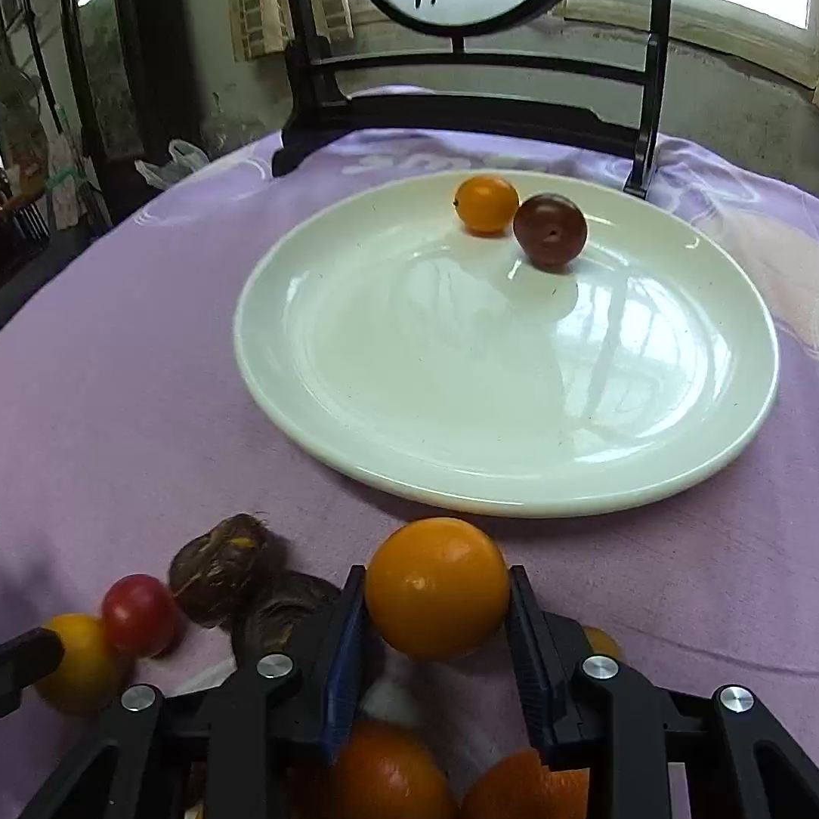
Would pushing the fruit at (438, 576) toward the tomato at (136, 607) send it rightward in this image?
no
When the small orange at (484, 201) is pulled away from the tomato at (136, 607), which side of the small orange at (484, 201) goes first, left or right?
right
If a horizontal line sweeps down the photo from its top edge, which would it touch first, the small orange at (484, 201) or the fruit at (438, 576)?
the small orange
